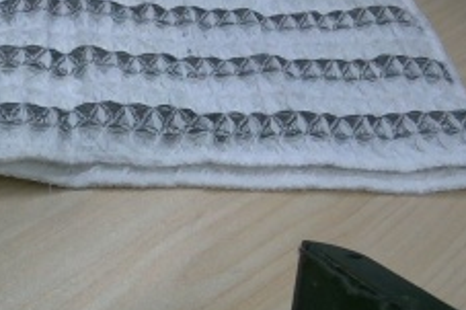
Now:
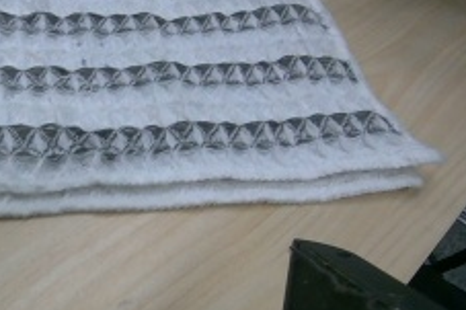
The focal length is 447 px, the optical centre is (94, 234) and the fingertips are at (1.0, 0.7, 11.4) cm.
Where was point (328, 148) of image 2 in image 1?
[426, 144]
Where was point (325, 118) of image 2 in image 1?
[422, 115]
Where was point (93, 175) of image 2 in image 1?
[205, 154]
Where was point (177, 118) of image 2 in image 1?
[280, 107]
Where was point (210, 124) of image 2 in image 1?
[312, 114]
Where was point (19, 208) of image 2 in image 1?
[137, 179]
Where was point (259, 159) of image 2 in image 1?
[359, 149]
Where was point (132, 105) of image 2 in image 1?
[237, 93]
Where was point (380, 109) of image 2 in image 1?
out of view
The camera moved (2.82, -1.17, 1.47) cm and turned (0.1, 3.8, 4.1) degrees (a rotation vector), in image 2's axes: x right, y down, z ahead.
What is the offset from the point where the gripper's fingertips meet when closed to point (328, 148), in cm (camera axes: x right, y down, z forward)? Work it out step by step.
In image 1: (426, 144)
Lens distortion: small
Corrected for the turn = (426, 144) rotated by (-0.1, -3.8, -4.1) degrees = (375, 127)
Disparity in x = 375 - 328 = 47 px
Pixels from centre = 375 - 94 = 281 px
Depth = (focal length * move right - pixels from centre * move ahead) / disparity = (447 * 2.82 - 281 * 1.47) / 47 = (1260.54 - 413.07) / 47 = 847.47 / 47 = 18.0 cm
Right of the camera = (x - centre x) * depth / focal length = (328 - 94) * 18.0 / 447 = 9.4 cm
Down from the camera = (y - centre y) * depth / focal length = (148 - 234) * 18.0 / 447 = -3.5 cm
From the fingertips = (right, down, depth) - fingertips = (9.4, -3.5, 18.0) - (1.0, 0.7, 11.4) = (8.4, -4.2, 6.6) cm
Between the fingers? no
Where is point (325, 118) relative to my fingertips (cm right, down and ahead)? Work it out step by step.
In image 1: (422, 115)
Lens distortion: small
Corrected for the turn = (422, 115) rotated by (-0.1, -3.8, -4.1) degrees = (370, 100)
Disparity in x = 370 - 325 = 45 px
Pixels from centre = 370 - 94 = 276 px
Depth = (focal length * move right - pixels from centre * move ahead) / disparity = (447 * 2.82 - 276 * 1.47) / 45 = (1260.54 - 405.72) / 45 = 854.82 / 45 = 19.0 cm
Right of the camera = (x - centre x) * depth / focal length = (325 - 94) * 19.0 / 447 = 9.8 cm
Down from the camera = (y - centre y) * depth / focal length = (118 - 234) * 19.0 / 447 = -4.9 cm
From the fingertips = (right, down, depth) - fingertips = (9.8, -4.9, 19.0) - (1.0, 0.7, 11.4) = (8.8, -5.6, 7.6) cm
Between the fingers? no
